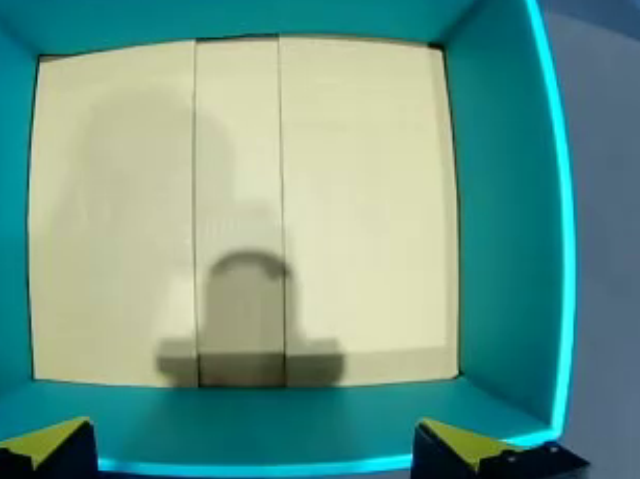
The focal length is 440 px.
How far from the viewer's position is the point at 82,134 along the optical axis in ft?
1.026

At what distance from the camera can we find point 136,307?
12.35 inches

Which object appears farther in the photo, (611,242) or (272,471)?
(611,242)

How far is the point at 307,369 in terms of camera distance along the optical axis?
1.077ft

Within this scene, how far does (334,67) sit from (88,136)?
207mm

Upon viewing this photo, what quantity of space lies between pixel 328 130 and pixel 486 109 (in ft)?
0.404

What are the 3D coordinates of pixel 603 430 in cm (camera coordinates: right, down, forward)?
(31.3, 19.5, 37.2)

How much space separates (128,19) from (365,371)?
1.076 ft

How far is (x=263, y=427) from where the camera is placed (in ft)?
0.783

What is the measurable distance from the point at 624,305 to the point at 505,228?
0.231 metres

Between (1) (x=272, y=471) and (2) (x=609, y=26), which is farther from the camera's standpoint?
(2) (x=609, y=26)

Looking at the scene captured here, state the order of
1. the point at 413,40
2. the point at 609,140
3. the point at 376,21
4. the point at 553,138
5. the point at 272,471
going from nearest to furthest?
the point at 272,471
the point at 553,138
the point at 376,21
the point at 413,40
the point at 609,140

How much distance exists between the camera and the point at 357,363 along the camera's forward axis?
33.4 cm

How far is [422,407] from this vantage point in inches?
10.71

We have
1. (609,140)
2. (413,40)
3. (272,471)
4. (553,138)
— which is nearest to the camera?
(272,471)

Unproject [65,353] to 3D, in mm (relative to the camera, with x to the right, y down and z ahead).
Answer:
(-203, 90, 304)

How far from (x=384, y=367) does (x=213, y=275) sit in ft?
0.496

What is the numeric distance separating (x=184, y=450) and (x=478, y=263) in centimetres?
24.2

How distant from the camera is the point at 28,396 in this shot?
254 millimetres

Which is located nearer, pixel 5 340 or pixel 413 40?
pixel 5 340

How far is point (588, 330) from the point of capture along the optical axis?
371mm

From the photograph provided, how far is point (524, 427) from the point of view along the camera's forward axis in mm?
220

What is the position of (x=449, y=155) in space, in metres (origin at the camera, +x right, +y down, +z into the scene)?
(0.108, -0.071, 0.353)
